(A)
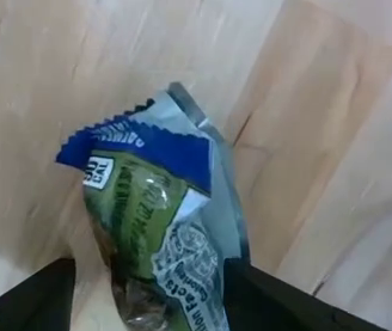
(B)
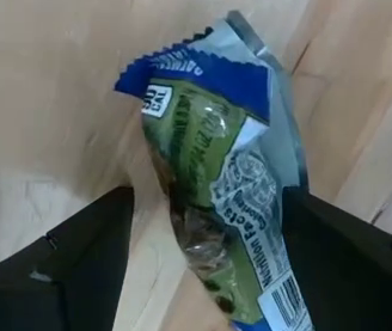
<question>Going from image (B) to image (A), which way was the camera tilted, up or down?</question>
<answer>up</answer>
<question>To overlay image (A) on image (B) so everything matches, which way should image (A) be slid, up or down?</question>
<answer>up</answer>
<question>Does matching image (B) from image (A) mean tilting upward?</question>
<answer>no</answer>
